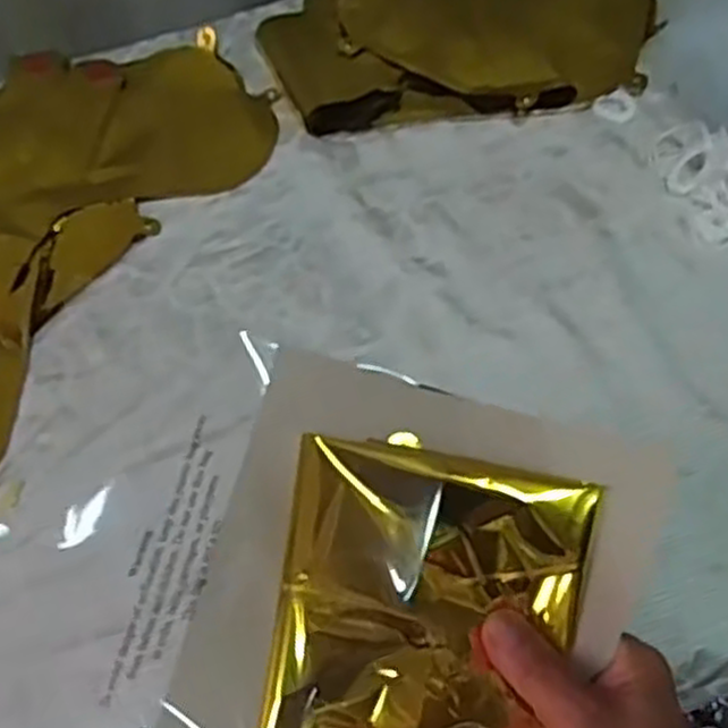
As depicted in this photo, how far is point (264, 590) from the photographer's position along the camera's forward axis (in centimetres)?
33.4

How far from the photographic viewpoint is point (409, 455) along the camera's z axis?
13.53 inches

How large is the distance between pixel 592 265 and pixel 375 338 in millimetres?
139

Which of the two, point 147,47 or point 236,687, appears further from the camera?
point 147,47

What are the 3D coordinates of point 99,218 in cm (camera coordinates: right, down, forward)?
(-17.2, -9.0, 60.3)

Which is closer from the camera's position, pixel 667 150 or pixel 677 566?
pixel 677 566

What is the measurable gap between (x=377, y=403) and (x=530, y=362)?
16.6cm

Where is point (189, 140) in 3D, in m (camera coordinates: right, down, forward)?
(-0.120, -0.150, 0.648)

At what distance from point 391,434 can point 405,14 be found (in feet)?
1.49

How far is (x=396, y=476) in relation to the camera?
341 millimetres

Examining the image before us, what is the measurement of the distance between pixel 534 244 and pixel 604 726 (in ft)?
1.10

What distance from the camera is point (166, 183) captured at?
0.62m

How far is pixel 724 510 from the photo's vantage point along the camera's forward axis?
0.41m

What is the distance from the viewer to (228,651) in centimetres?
32.2

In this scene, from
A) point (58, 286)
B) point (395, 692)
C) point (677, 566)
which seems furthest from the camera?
point (58, 286)

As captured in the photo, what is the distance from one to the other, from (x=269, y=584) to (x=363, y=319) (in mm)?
230

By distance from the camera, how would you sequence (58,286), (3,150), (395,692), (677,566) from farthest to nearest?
1. (3,150)
2. (58,286)
3. (677,566)
4. (395,692)

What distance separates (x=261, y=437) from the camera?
1.141ft

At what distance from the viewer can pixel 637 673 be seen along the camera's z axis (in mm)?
306

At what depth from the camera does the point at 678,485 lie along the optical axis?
42.1 cm

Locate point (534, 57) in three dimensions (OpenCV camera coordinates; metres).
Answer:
(0.122, -0.209, 0.651)

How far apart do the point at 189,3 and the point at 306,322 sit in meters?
0.31

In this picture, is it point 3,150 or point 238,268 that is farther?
point 3,150
